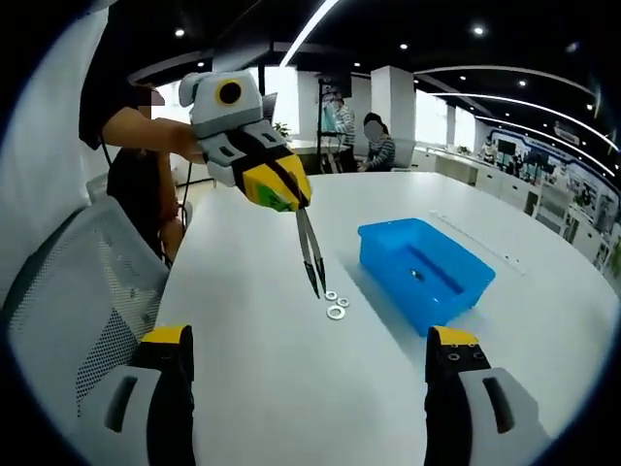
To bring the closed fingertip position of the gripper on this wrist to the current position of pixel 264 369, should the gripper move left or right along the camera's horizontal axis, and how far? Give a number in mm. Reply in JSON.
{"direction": "left", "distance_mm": 47}

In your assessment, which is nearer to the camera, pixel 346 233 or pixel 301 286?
pixel 301 286

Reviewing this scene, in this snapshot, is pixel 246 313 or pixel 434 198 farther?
pixel 434 198

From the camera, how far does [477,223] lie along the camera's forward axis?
16.12 inches

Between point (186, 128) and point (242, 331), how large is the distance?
0.25m

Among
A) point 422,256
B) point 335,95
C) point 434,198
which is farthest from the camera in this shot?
point 335,95

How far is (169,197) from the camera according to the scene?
2.222 feet

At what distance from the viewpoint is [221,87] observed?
14.2cm

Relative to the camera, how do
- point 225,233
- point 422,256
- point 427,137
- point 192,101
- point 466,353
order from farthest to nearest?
1. point 427,137
2. point 225,233
3. point 422,256
4. point 192,101
5. point 466,353

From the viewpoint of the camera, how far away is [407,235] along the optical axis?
31.0 centimetres

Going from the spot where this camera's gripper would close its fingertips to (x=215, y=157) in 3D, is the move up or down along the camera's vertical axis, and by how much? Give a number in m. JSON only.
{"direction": "up", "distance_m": 0.130}

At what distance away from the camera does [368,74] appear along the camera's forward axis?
11.617ft

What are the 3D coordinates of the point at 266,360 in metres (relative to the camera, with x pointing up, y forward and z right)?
(-0.115, 0.162, -0.042)

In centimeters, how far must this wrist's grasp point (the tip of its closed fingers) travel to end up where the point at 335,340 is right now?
7.2

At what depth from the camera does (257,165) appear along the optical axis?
5.97 inches

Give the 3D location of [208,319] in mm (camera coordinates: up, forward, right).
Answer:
(-95, 199, -119)

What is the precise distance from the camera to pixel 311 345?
0.18 m

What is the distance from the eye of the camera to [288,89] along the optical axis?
11.506 feet

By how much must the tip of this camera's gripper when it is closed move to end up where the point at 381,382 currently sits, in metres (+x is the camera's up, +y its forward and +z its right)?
(-0.065, 0.012, 0.056)

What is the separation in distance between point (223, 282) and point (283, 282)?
85 millimetres

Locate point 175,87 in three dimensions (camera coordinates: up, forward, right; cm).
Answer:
(314.8, 271.5, -289.6)

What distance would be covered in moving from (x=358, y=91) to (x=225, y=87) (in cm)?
493.5

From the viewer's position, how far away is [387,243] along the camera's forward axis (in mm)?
301

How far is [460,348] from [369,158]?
91.31 inches

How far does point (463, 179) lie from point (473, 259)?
3.42 m

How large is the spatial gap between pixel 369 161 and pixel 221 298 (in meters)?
2.20

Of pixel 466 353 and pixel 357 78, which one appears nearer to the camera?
pixel 466 353
